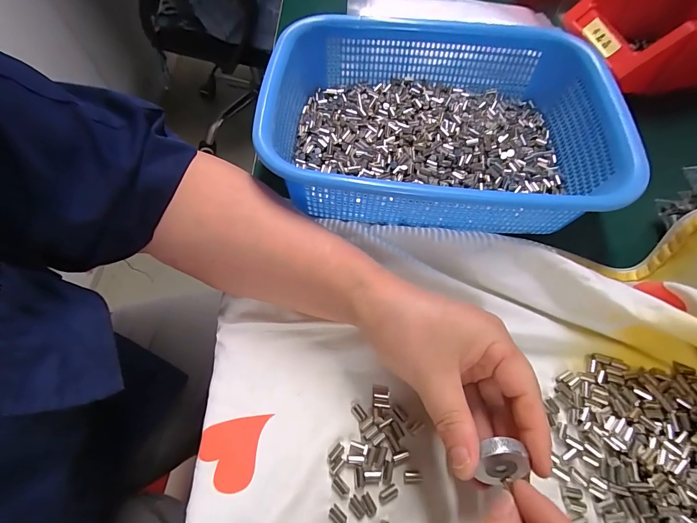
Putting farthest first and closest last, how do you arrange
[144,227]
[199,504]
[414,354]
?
1. [144,227]
2. [199,504]
3. [414,354]

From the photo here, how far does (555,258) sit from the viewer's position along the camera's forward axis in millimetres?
241

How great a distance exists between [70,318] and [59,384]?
0.135 feet

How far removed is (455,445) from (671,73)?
17.10 inches

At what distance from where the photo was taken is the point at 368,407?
240mm

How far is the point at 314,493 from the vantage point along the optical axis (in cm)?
21.6

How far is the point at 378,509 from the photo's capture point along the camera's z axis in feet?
0.699

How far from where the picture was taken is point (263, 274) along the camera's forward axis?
234 millimetres

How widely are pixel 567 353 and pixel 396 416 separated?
13.6 centimetres

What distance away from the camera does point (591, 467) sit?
22.3 centimetres

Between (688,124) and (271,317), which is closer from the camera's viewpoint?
(271,317)

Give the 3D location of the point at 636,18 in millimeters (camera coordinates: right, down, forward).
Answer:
(318, -268, 389)

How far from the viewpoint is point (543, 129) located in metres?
0.352

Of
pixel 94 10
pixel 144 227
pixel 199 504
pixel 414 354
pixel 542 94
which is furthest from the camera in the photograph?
pixel 94 10

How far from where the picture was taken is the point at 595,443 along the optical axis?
0.228 meters

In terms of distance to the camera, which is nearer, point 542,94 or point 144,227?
point 144,227

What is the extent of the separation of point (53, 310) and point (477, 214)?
285 millimetres

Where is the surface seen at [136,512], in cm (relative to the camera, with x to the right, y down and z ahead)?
(-22.0, 25.9, 36.4)

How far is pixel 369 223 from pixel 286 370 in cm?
13.5

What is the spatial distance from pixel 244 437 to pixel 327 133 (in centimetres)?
26.0

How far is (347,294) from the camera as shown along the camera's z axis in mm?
219

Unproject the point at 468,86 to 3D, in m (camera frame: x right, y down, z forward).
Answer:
(0.127, -0.185, 0.372)
